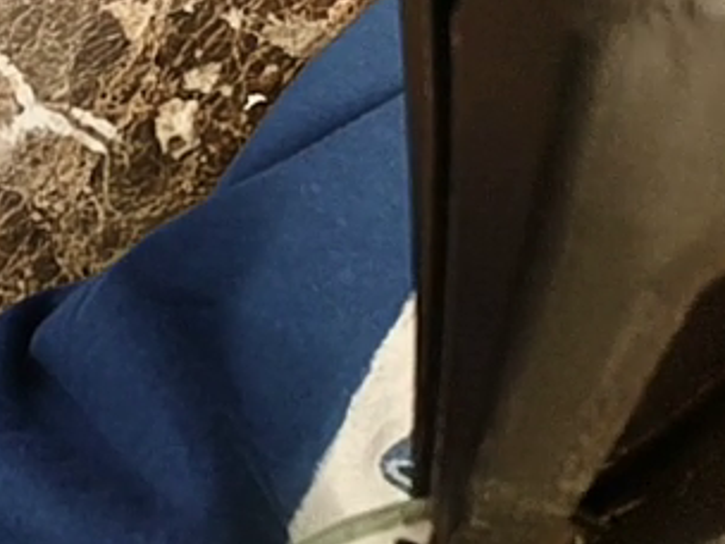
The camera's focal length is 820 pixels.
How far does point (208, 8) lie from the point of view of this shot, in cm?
22.3 centimeters
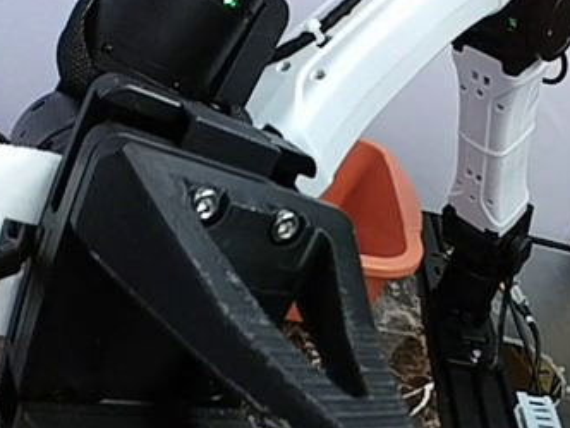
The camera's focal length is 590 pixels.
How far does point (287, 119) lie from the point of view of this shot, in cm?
25.8 centimeters
